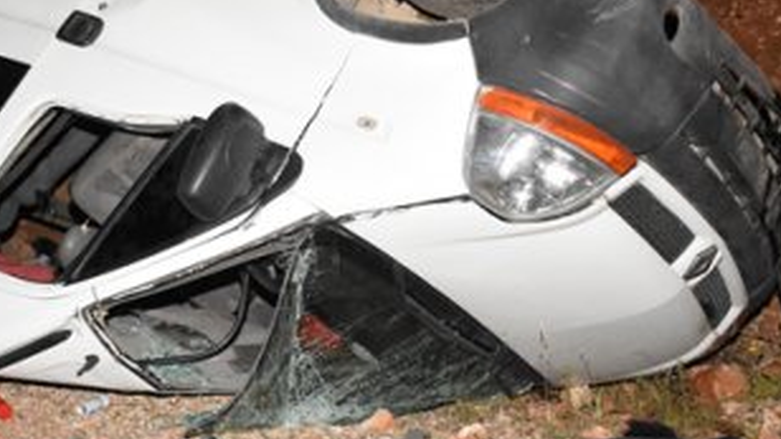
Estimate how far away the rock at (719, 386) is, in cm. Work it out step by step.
Endpoints: (691, 382), (750, 382)
Actual size ~ 22.5 cm
Apparent size = 750 - 691 = 59 px
Focal length ~ 1530 px
Depth = focal length * actual size / apparent size = 1530 * 22.5 / 59 = 583.5 cm
